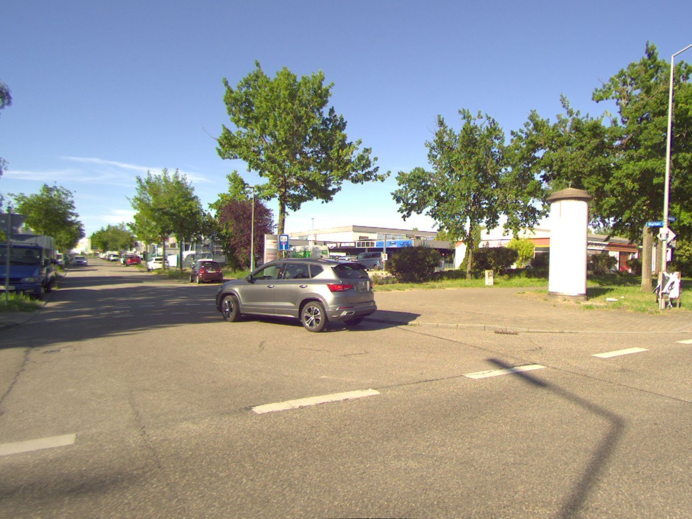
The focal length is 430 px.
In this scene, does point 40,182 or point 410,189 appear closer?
point 410,189

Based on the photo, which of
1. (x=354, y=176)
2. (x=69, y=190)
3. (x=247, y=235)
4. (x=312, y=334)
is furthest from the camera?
(x=69, y=190)

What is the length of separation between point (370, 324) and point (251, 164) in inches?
390

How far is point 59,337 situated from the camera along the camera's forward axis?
844 cm

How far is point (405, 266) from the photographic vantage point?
81.1 ft

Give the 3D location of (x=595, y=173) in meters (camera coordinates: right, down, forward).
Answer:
(12.00, -3.98, 19.73)

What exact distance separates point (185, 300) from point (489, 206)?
1717cm

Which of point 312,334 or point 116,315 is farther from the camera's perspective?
point 116,315

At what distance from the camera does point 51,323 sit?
10219 millimetres

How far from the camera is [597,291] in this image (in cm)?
1797

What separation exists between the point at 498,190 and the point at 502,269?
7063 mm

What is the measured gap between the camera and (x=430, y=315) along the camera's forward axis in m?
11.6

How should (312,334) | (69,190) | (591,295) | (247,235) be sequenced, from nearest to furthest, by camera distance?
1. (312,334)
2. (591,295)
3. (247,235)
4. (69,190)

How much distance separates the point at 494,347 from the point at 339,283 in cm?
337

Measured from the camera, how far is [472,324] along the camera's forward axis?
33.8 feet

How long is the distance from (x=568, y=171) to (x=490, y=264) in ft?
25.6

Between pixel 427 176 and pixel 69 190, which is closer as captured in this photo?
pixel 427 176

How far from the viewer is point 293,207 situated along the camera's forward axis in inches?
797

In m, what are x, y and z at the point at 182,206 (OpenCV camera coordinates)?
(-13.93, -4.39, 37.48)

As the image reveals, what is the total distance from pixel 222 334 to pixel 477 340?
5112 millimetres

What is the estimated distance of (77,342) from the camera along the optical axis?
7.98 metres

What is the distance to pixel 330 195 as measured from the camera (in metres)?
21.4

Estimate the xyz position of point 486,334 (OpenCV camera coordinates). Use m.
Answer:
(3.01, 1.55, 8.92)
